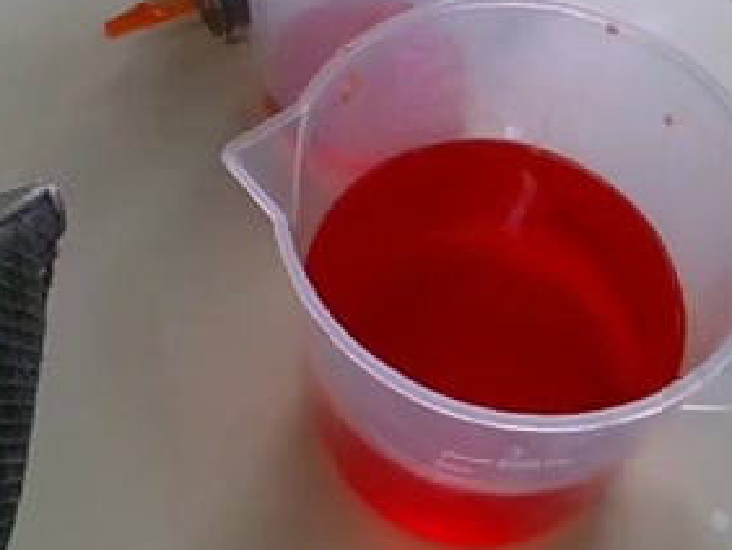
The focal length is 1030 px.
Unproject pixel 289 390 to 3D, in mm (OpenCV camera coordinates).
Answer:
(-21, 31, 286)

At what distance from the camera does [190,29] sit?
337mm

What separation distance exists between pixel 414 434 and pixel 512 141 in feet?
0.274

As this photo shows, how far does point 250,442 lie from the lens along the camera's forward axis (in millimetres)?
279

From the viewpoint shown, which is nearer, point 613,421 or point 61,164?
point 613,421

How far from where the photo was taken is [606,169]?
243 mm

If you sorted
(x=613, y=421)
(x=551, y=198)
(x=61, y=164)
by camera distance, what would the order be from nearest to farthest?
(x=613, y=421) → (x=551, y=198) → (x=61, y=164)

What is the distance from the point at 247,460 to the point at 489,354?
70 millimetres

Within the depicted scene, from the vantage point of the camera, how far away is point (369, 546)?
0.883ft

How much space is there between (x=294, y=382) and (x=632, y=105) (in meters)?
0.119

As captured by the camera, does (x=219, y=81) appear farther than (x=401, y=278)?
Yes

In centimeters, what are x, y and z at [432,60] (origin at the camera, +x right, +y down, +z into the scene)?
(1.4, -4.6, 22.2)

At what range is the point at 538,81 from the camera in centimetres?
23.1

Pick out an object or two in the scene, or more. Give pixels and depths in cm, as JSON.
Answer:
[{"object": "spouted cup", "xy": [517, 273], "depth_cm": 26.2}]

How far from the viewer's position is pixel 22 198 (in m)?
0.094

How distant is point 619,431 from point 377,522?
10.9 centimetres

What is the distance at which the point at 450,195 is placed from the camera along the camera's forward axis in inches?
9.92

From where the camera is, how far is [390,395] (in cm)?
18.6
